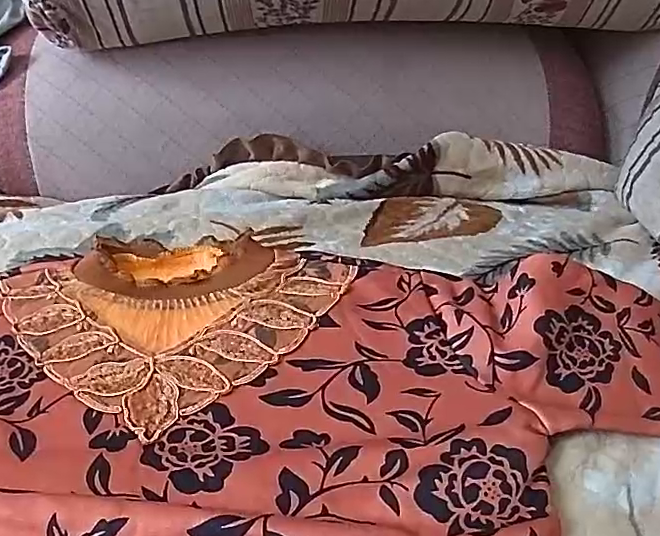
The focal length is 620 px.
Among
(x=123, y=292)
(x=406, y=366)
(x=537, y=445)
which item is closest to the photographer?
(x=537, y=445)

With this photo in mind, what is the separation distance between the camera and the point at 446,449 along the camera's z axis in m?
0.34

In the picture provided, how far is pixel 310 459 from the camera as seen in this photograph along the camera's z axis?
33.4cm

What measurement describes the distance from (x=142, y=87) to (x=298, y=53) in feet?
0.59

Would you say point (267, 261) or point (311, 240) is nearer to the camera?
point (267, 261)

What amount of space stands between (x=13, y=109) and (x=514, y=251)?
1.888ft

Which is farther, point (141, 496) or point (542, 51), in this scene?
point (542, 51)

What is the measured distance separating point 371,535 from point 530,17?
2.012 feet

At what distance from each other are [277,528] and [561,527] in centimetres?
16.1

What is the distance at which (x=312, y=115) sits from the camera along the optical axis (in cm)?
68.5

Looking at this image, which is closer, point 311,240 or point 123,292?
point 123,292

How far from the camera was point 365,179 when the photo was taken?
0.65m

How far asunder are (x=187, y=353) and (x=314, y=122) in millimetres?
361

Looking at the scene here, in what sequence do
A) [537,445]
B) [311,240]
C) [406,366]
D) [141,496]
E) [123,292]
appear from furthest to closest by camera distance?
[311,240], [123,292], [406,366], [537,445], [141,496]

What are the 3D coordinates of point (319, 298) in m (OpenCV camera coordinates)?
(-0.008, 0.023, 0.469)

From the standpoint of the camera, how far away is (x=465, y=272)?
0.53 m

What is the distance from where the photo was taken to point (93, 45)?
626 mm

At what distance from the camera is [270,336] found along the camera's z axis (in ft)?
1.42

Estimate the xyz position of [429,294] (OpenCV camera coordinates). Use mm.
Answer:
(78, 19, 483)

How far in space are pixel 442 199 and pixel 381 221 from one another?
8.8 centimetres

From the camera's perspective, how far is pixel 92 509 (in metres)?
0.28

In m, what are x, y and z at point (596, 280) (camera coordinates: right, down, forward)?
(0.217, 0.000, 0.470)

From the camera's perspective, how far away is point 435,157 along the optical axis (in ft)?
2.11
